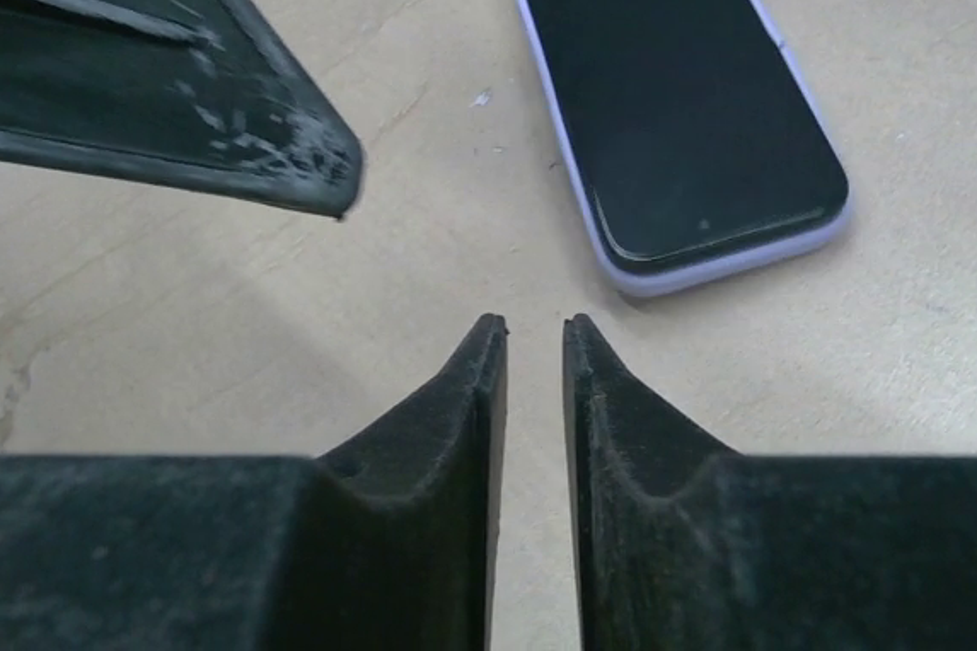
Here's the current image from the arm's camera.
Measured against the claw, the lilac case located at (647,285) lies right.
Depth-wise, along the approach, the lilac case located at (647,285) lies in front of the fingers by 0.045 m.
